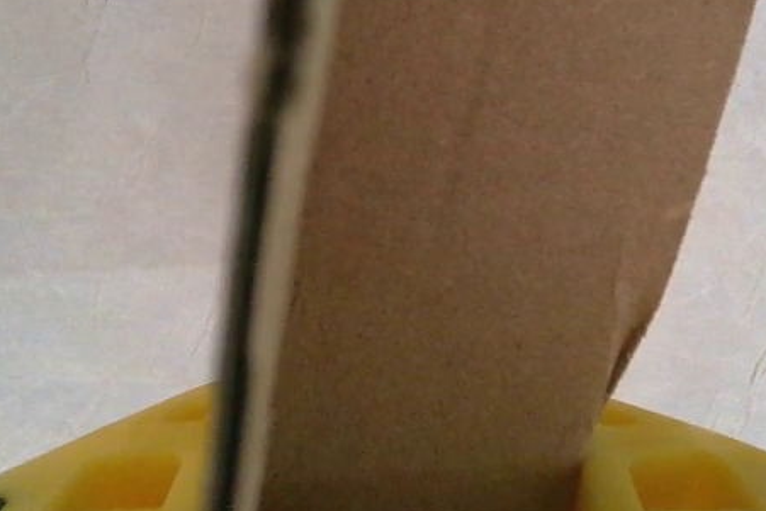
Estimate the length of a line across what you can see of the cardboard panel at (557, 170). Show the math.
True size ≈ 3.5 cm
Endpoints: (321, 131), (697, 194)
Size in pixels = √((697 − 321)² + (194 − 131)²) = 381 px
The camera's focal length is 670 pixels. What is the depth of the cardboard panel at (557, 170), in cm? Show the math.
Depth = focal length × true size / size in pixels = 670 × 3.5 / 381 = 6.2 cm
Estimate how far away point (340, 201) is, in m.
0.059
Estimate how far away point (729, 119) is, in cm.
20.7
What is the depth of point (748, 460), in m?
0.068
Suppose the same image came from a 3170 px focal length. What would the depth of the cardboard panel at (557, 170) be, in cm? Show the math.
Depth = focal length × true size / size in pixels = 3170 × 3.5 / 381 = 29.1 cm
